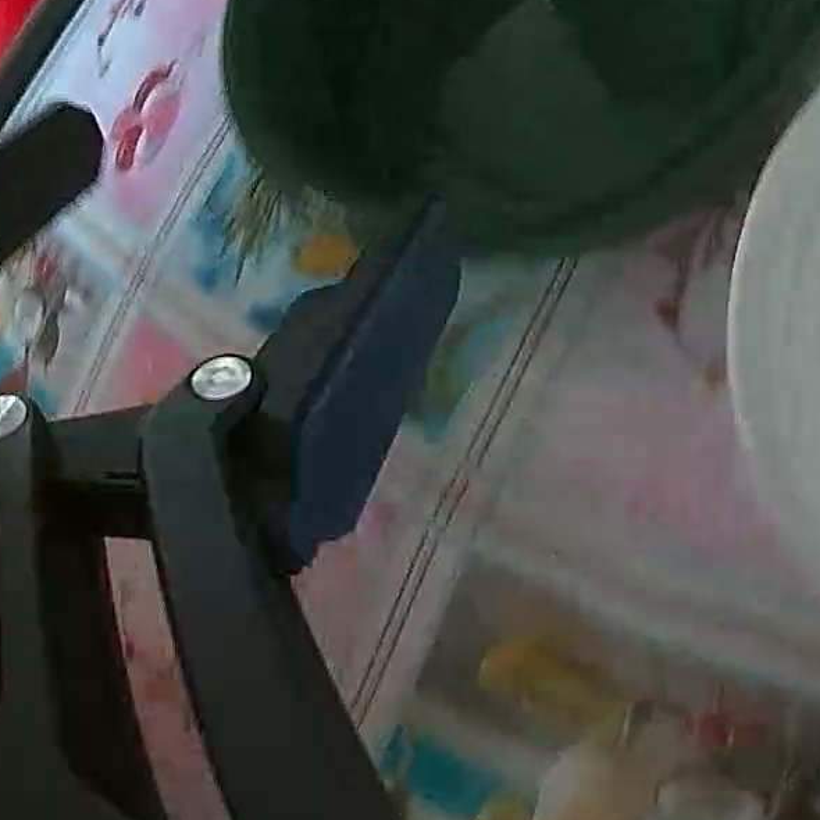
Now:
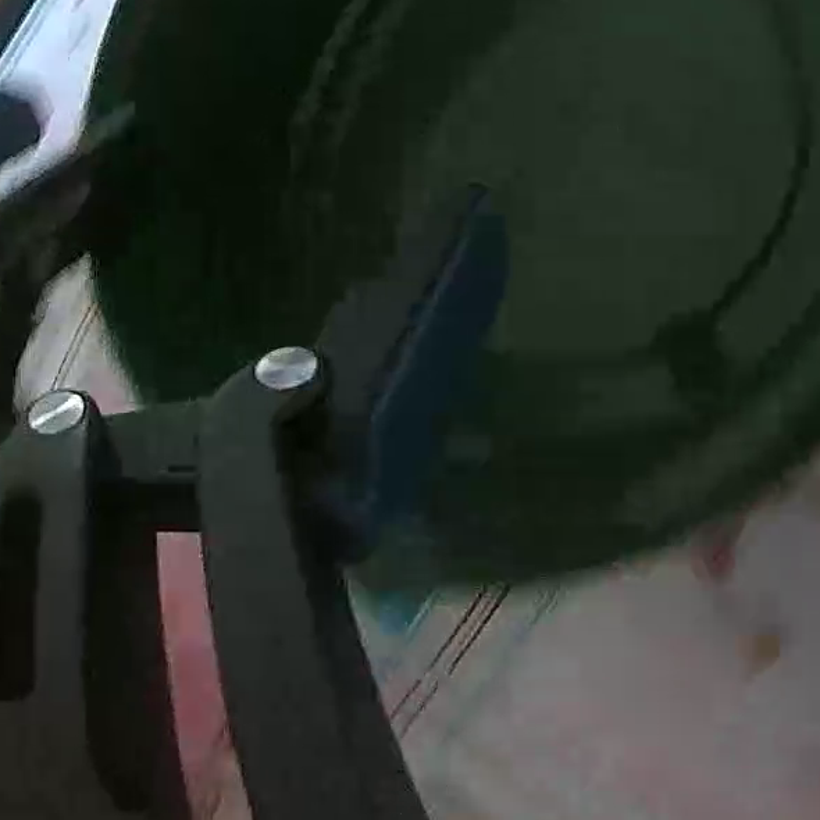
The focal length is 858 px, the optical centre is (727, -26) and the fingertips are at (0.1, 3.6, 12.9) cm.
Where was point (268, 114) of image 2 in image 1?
[330, 82]
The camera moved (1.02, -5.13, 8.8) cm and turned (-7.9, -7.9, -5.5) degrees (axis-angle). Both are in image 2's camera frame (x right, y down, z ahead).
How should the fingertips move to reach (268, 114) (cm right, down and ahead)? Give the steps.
In image 1: (330, 82)
Lens distortion: noticeable, but triangulation still works here
With the camera's turn undone = (330, 82) rotated by (7.9, 7.9, 5.5) degrees = (465, -70)
Disparity in x = 465 - 268 = 197 px
Pixels from centre = 465 - 727 = -262 px
Depth = (focal length · move right - pixels from centre · move ahead) / disparity = (858 · 1.02 - (-262) · 8.8) / 197 = (875.16 - (-2305.6)) / 197 = 3180.76 / 197 = 16.1 cm
Right of the camera ≈ -9.7 cm
Down from the camera ≈ 3.0 cm
From the fingertips = (right, down, depth) - fingertips = (-9.7, 3.0, 16.1) - (0.1, 3.6, 12.9) = (-9.8, -0.6, 3.2) cm
Is that point where the fingertips would close? no
